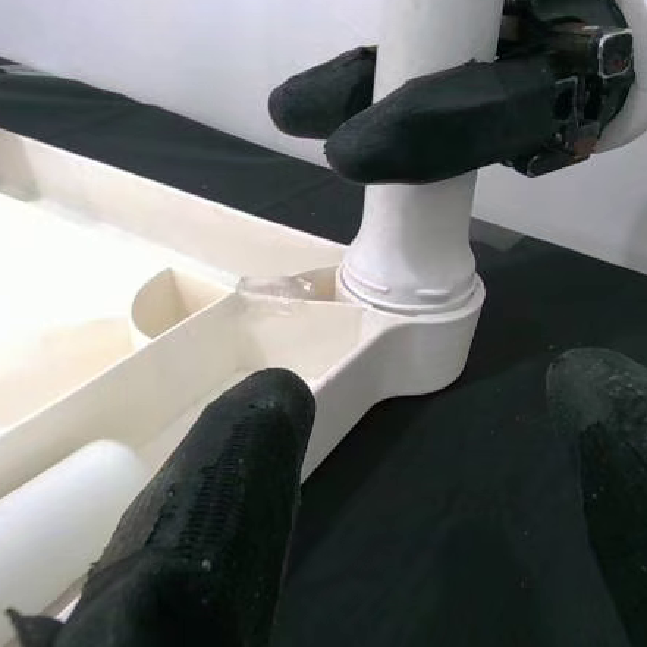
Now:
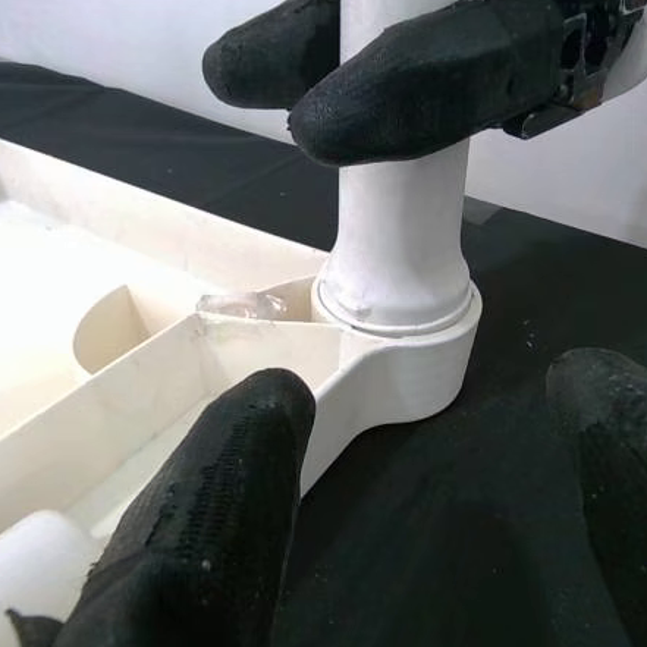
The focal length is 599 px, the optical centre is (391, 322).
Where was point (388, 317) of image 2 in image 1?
[404, 298]
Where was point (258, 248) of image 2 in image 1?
[287, 242]
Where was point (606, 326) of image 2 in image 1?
[601, 324]
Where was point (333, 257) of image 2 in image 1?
[355, 249]
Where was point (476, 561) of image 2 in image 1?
[479, 516]
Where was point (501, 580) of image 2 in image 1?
[501, 532]
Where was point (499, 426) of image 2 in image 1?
[501, 406]
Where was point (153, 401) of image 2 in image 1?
[196, 368]
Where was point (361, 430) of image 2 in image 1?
[377, 404]
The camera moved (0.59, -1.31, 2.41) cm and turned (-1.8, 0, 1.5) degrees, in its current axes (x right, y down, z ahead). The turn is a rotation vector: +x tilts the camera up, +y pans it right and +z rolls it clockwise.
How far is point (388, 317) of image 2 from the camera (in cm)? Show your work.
In image 1: (404, 298)
Lens distortion: small
Corrected for the turn = (404, 298) rotated by (1.8, 0, -1.5) degrees = (403, 279)
Parallax in y = 279 - 317 = -38 px
Pixels from centre = 279 - 322 = -43 px
Depth = (focal length * move down - pixels from centre * move ahead) / parallax = (599 * (-1.31) - (-43) * 2.41) / (-38) = (-784.69 - (-103.63)) / (-38) = -681.06 / (-38) = 17.9 cm
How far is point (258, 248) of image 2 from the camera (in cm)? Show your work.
In image 1: (287, 242)
Lens distortion: small
Corrected for the turn = (287, 242) rotated by (1.8, 0, -1.5) degrees = (284, 226)
Parallax in x = 284 - 258 = 26 px
Pixels from centre = 284 - 391 = -107 px
Depth = (focal length * move right - pixels from centre * move ahead) / parallax = (599 * 0.59 - (-107) * 2.41) / 26 = (353.41 - (-257.87)) / 26 = 611.28 / 26 = 23.5 cm
